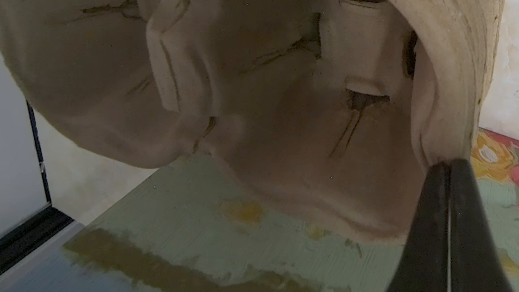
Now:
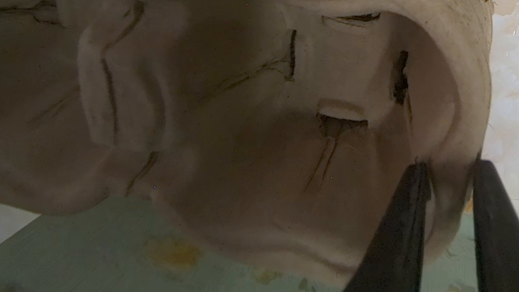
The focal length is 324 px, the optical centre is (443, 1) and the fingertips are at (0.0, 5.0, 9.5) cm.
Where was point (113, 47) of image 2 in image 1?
[167, 31]
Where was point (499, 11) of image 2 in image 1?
out of view
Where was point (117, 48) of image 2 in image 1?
[170, 32]
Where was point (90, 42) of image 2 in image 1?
[152, 28]
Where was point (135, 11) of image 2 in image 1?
[183, 2]
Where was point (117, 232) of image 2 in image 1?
[198, 195]
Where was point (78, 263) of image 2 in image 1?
[172, 217]
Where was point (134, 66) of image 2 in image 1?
[182, 46]
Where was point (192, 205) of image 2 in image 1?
[241, 162]
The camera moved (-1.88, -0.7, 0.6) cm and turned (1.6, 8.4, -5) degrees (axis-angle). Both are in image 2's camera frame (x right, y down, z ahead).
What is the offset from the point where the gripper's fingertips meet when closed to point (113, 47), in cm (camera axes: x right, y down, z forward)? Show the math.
In image 1: (167, 31)
Lens distortion: small
Without the rotation = (167, 31) rotated by (-1.6, -8.4, 5) degrees = (69, 15)
Disparity in x = 69 - 113 = -44 px
Pixels from centre = 69 - 443 = -374 px
Depth = (focal length * move right - pixels from centre * move ahead) / disparity = (324 * (-1.88) - (-374) * 0.6) / (-44) = (-609.12 - (-224.4)) / (-44) = -384.72 / (-44) = 8.7 cm
Right of the camera = (x - centre x) * depth / focal length = (113 - 443) * 8.7 / 324 = -8.9 cm
Down from the camera = (y - centre y) * depth / focal length = (47 - 1) * 8.7 / 324 = 1.2 cm
From the fingertips = (right, down, depth) - fingertips = (-8.9, 1.2, 8.7) - (0.0, 5.0, 9.5) = (-8.9, -3.8, -0.8) cm
Between the fingers? no
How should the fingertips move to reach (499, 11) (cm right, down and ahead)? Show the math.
In image 1: out of view, so can't triangulate
Estimated depth ~ 21.1 cm
Right of the camera = (x - centre x) * depth / focal length = (499 - 443) * 21.1 / 324 = 3.6 cm
Down from the camera = (y - centre y) * depth / focal length = (11 - 1) * 21.1 / 324 = 0.7 cm
From the fingertips = (right, down, depth) - fingertips = (3.6, 0.7, 21.1) - (0.0, 5.0, 9.5) = (3.6, -4.3, 11.6) cm
Between the fingers? no
